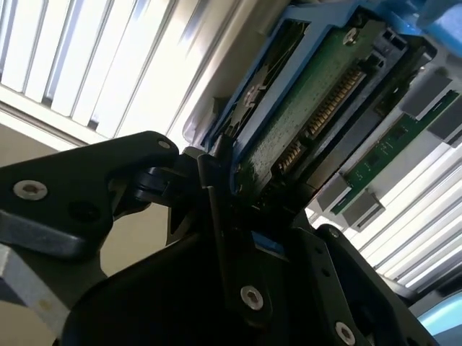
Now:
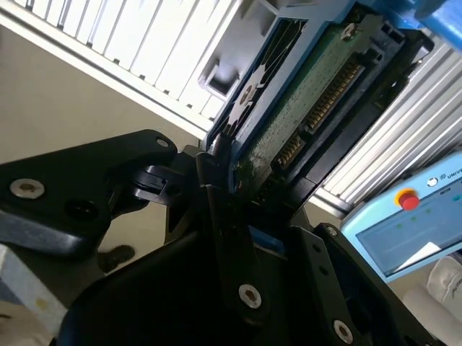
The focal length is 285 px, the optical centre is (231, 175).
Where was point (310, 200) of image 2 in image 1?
hidden
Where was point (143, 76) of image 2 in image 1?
[94, 124]
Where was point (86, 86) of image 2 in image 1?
[4, 140]
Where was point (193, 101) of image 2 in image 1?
hidden
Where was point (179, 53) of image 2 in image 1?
[150, 88]
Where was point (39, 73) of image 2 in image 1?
out of view
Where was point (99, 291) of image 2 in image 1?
on the gripper
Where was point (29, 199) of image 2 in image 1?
on the gripper
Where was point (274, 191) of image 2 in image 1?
moved
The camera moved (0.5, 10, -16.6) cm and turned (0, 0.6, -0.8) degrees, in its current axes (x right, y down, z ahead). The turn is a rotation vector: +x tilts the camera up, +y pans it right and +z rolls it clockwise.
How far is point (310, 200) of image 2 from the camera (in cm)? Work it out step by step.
Same point in image 1: hidden, so can't triangulate
Depth by eye ~ 53.7 cm
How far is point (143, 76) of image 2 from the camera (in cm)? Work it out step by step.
Same point in image 1: (94, 124)
Lens distortion: small
With the camera's turn undone = (94, 124) rotated by (0, -0.6, 0.8) degrees = (91, 122)
Shift in x = 91 - 143 = -52 px
Pixels from centre = 91 - 231 = -140 px
Depth = (focal length * move right - pixels from centre * move ahead) / shift = (285 * 0.5 - (-140) * (-16.6)) / (-52) = (142.5 - 2324) / (-52) = -2181.5 / (-52) = 42.0 cm
